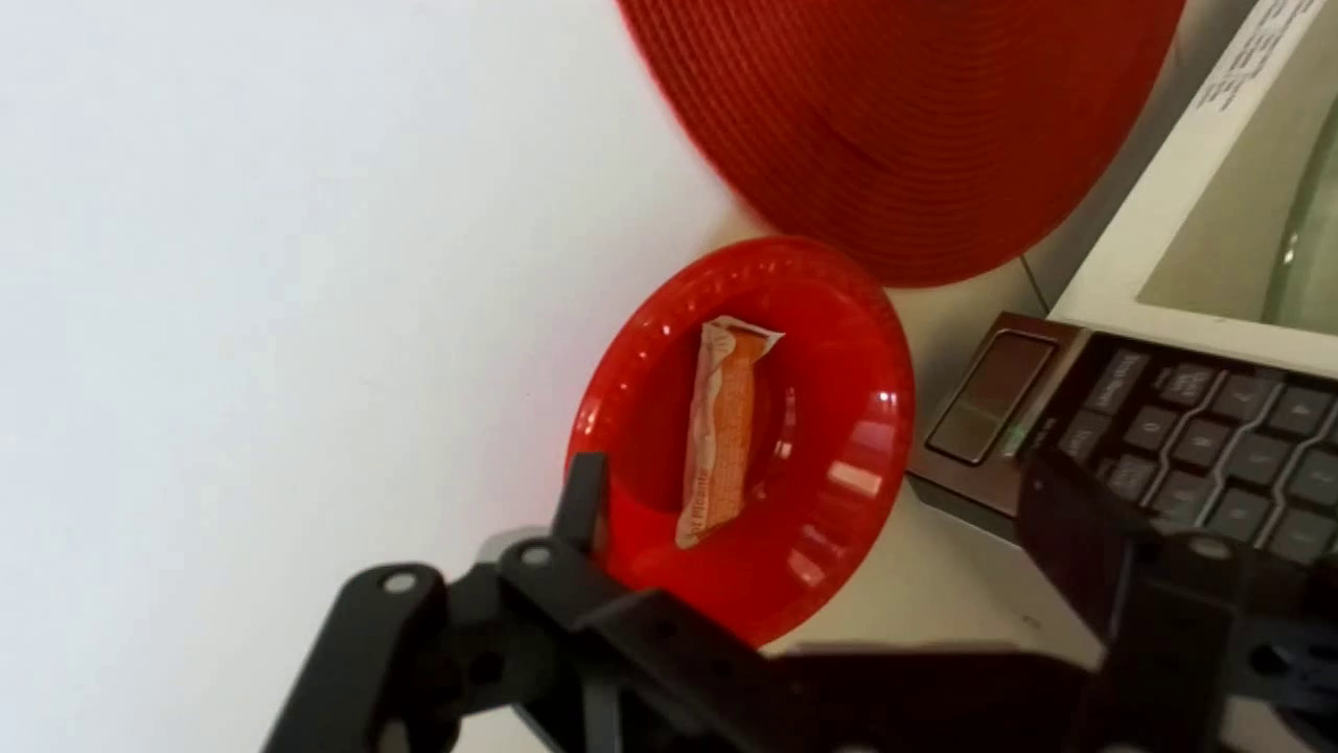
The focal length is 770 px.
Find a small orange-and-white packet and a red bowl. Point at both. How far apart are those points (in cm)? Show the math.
Small orange-and-white packet: pixel (721, 439), depth ≈ 28.7 cm
Red bowl: pixel (825, 449), depth ≈ 30.3 cm
Offset in the image plane ≈ 4.2 cm
Depth offset = 30.3 - 28.7 = 1.6 cm
Total distance = √(offset in the image plane² + depth offset²) = √(4.2² + 1.6²) = 4.5 cm
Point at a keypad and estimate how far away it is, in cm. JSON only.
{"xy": [1202, 419], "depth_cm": 26.6}
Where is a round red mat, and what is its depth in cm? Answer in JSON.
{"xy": [921, 114], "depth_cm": 31.4}
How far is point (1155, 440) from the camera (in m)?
0.271
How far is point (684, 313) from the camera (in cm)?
22.6
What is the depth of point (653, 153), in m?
0.255
